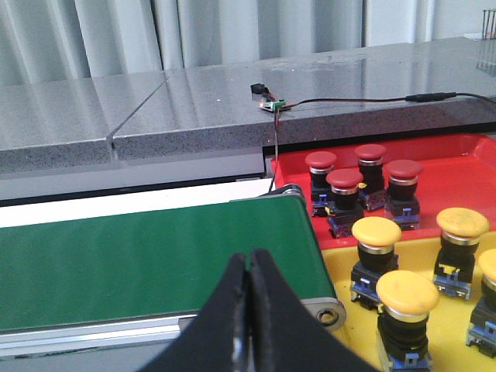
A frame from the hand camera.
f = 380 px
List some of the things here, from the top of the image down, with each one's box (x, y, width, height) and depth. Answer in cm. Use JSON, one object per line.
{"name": "red tray", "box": [276, 134, 220, 116], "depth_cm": 54.8}
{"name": "red-topped black cylinder", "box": [354, 143, 33, 68], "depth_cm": 46.8}
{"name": "red-topped black cylinder", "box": [305, 151, 31, 51], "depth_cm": 44.8}
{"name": "red-topped black cylinder", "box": [385, 160, 39, 70], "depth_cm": 41.4}
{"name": "red-topped black cylinder", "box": [326, 168, 38, 70], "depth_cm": 41.4}
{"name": "green board", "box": [0, 196, 336, 135], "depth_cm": 32.2}
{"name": "yellow tray", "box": [322, 232, 174, 140], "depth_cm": 31.5}

